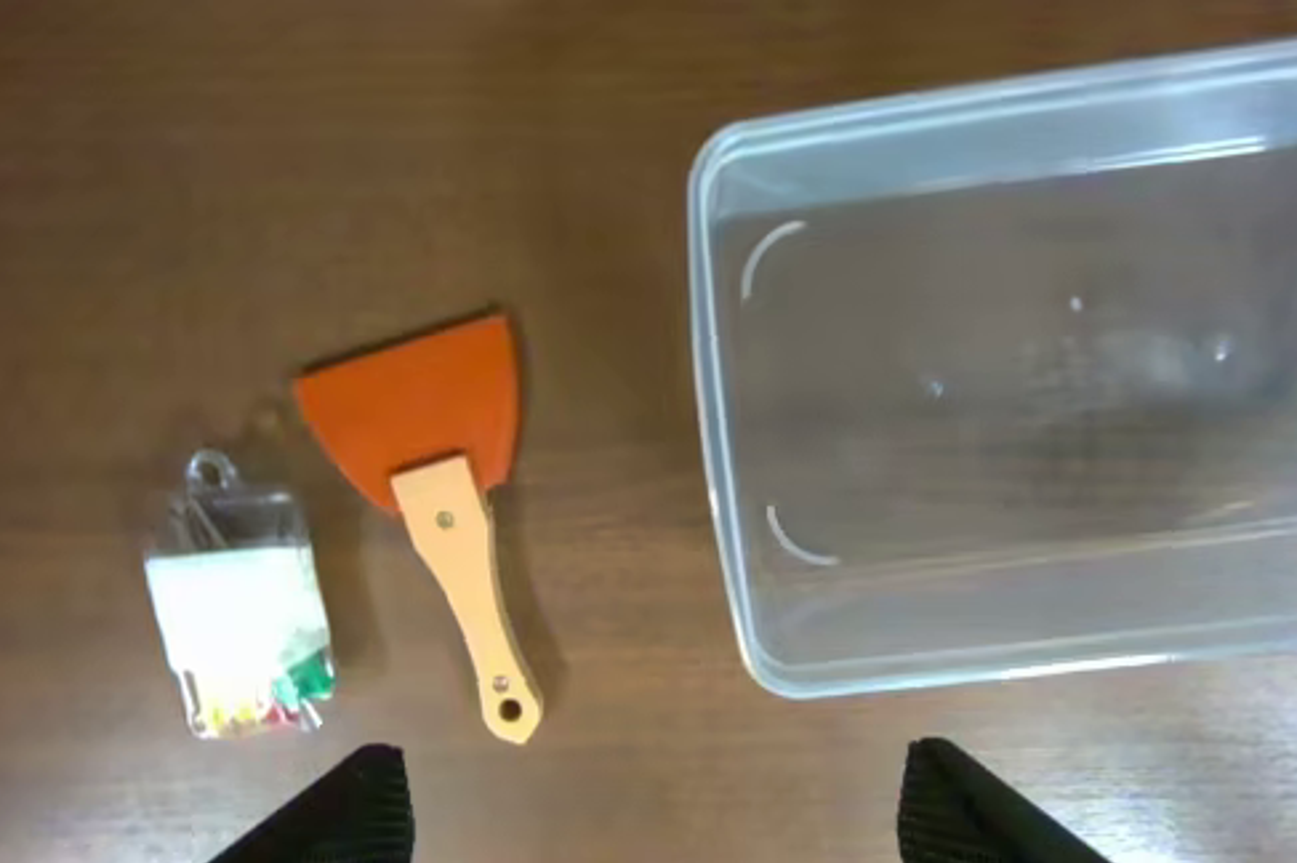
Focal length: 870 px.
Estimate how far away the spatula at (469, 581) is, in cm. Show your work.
Actual span ≈ 18.1 cm
Edges: (397, 345), (518, 742)
Span in pixels = √((518 - 397)² + (742 - 345)²) = 415 px
Distance from the camera = focal length · actual span / span in pixels = 870 · 18.1 / 415 = 37.9 cm
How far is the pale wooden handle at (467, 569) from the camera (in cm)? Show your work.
Actual span ≈ 12.5 cm
Edges: (426, 466), (532, 730)
Span in pixels = √((532 - 426)² + (730 - 466)²) = 284 px
Distance from the camera = focal length · actual span / span in pixels = 870 · 12.5 / 284 = 38.3 cm
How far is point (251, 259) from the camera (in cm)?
37.3
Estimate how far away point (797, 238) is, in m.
0.363
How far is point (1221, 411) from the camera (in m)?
0.366
